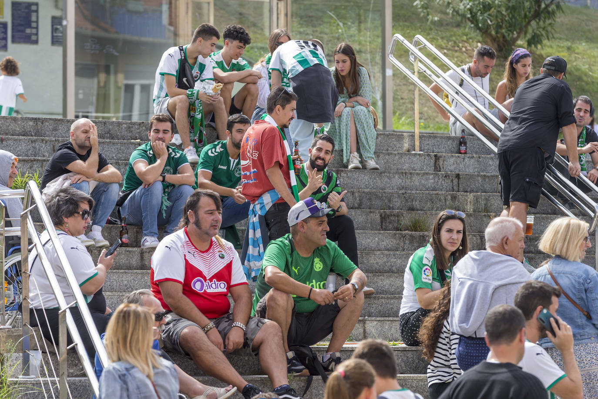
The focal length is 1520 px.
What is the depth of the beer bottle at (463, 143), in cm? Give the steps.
Edge pixels: (463, 128), (462, 154)
True size ~ 29.4 cm
Apparent size = sqrt((463 - 462)**2 + (154 - 128)**2) = 26 px
Distance = focal length * true size / apparent size = 1520 * 29.4 / 26 = 1718.8 cm
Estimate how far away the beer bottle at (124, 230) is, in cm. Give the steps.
Edge pixels: (124, 216), (123, 246)
True size ~ 25.6 cm
Apparent size = sqrt((124 - 123)**2 + (246 - 216)**2) = 30 px
Distance = focal length * true size / apparent size = 1520 * 25.6 / 30 = 1297.1 cm
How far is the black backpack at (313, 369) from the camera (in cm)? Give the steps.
Edge pixels: (292, 345), (305, 395)
True size ~ 32.9 cm
Apparent size = sqrt((305 - 292)**2 + (395 - 345)**2) = 52 px
Distance = focal length * true size / apparent size = 1520 * 32.9 / 52 = 961.7 cm
